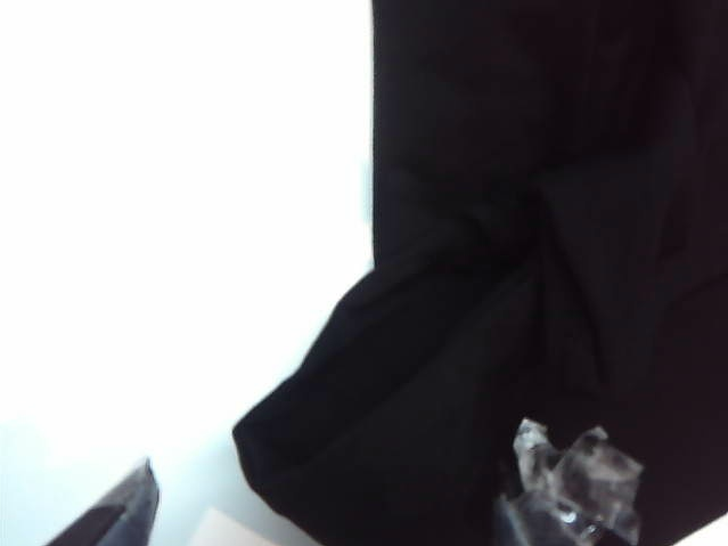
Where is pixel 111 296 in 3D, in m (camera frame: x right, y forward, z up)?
(-0.072, 0.150, -0.007)

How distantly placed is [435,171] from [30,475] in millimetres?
146

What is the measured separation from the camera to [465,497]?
0.554 feet

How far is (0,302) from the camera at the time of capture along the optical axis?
0.462 feet

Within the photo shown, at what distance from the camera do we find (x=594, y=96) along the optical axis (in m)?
0.180

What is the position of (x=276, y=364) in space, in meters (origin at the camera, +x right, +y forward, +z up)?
(-0.028, 0.164, -0.029)

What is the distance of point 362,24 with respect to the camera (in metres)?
0.184

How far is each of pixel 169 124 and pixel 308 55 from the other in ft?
0.172

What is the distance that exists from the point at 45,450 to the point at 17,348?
29 mm

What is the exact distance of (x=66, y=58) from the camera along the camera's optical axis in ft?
0.500

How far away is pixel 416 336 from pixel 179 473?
0.082m

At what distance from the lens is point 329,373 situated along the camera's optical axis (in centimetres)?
16.6

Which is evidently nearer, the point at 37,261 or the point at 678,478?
the point at 37,261

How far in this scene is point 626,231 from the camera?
0.168 meters

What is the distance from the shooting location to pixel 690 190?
0.189m

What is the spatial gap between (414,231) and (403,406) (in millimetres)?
57

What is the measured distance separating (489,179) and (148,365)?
0.396 feet

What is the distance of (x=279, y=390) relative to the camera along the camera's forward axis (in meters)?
0.162

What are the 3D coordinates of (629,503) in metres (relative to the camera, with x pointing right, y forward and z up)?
(0.096, 0.185, -0.083)
